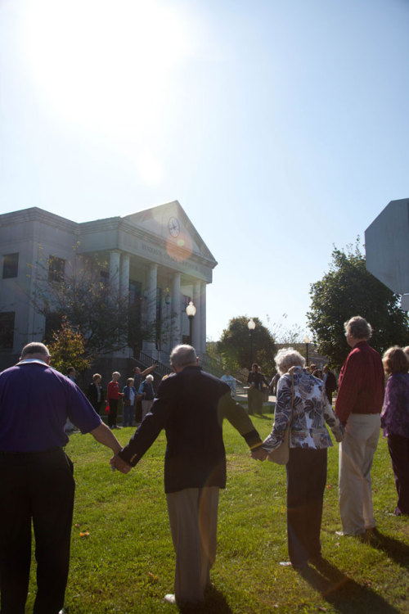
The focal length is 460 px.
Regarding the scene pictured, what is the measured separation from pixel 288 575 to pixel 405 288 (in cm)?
257

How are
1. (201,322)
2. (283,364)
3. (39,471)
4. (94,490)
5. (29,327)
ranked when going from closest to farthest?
1. (39,471)
2. (283,364)
3. (94,490)
4. (29,327)
5. (201,322)

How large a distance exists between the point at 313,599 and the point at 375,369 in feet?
7.65

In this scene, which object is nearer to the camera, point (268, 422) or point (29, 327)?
point (268, 422)

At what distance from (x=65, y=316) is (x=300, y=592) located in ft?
64.0

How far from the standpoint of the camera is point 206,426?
3.53 meters

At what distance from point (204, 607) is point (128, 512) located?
2544 mm

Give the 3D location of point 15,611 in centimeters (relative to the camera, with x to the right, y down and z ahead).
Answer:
(-123, 198, 299)

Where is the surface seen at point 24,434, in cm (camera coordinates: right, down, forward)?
(-119, 84, 303)

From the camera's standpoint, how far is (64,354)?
1680cm

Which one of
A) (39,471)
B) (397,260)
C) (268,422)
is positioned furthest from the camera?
(268,422)

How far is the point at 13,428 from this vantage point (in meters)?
3.04

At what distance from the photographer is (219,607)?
3.34 m

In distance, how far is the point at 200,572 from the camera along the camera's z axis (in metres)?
3.37

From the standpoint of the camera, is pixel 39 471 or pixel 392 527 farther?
pixel 392 527

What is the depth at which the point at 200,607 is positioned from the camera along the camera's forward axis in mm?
3307

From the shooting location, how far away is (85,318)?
23.6 meters

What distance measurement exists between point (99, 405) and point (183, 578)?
12446 mm

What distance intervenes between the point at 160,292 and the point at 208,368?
7.47 metres

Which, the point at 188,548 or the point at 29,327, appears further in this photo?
the point at 29,327

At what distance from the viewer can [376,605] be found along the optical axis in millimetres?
3363

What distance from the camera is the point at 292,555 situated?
13.3 ft

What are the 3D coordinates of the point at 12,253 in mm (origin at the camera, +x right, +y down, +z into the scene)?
(-12334, -3445, 29516)
